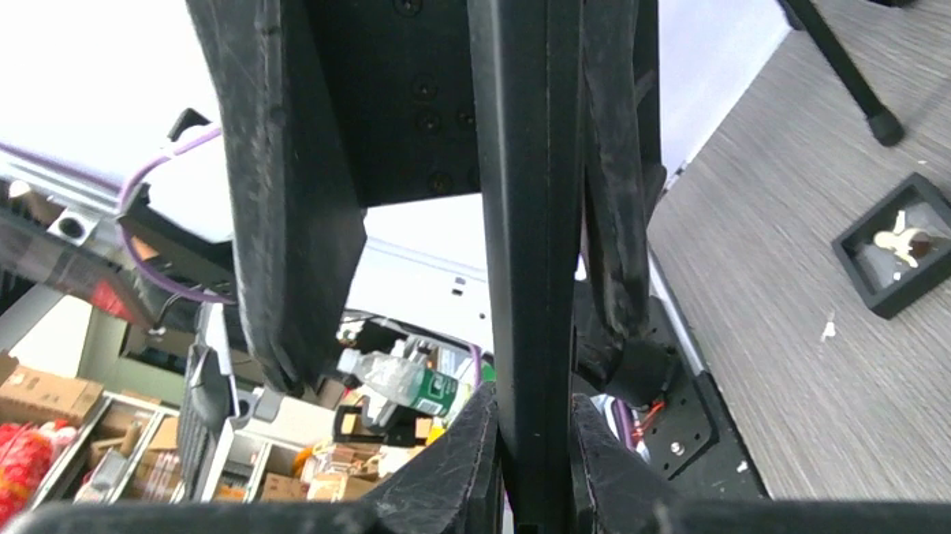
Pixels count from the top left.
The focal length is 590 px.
- What's the depth to the thin black slab @ x=521, y=205 in metres? A rough figure will do. Answer in JSON.
- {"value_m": 0.07}
